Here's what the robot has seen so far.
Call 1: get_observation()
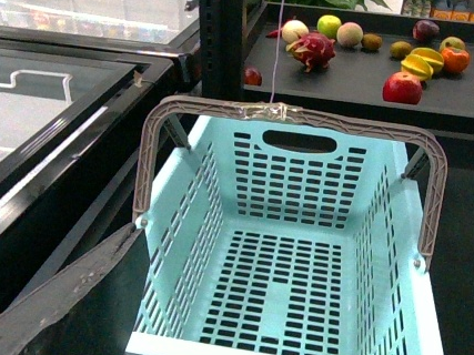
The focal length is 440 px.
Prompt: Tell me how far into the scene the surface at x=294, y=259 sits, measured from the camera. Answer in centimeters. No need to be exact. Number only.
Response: 69

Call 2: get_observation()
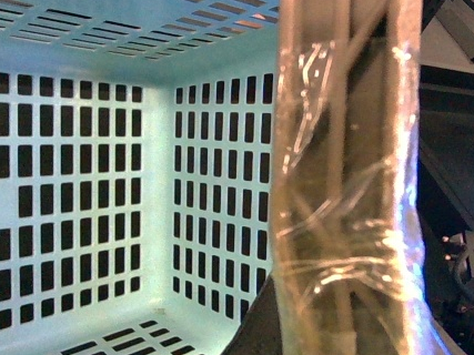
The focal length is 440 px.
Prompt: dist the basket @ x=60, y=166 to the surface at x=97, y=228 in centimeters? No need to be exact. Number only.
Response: 6

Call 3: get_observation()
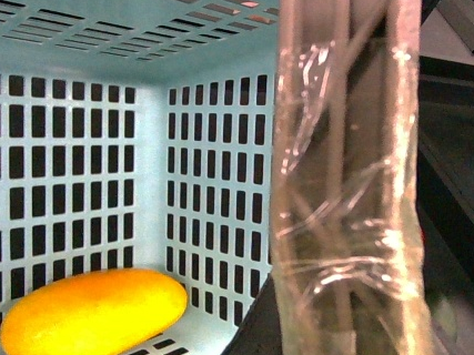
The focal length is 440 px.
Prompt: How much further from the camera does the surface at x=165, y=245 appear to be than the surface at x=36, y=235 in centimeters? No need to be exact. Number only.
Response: 6

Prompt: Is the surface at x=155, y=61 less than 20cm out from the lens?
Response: no

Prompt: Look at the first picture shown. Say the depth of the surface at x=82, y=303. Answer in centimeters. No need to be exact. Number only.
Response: 8

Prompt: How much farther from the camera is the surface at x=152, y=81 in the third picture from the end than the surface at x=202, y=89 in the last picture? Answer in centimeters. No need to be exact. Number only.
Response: 51

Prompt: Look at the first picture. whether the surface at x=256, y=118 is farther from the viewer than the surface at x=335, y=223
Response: no

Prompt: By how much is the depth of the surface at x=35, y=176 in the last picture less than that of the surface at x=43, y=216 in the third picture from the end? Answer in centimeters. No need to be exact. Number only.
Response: 26

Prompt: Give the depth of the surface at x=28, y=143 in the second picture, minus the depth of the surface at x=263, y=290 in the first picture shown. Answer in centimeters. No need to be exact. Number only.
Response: -33

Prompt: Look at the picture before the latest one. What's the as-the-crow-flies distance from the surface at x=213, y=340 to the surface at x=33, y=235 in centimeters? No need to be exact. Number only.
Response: 15

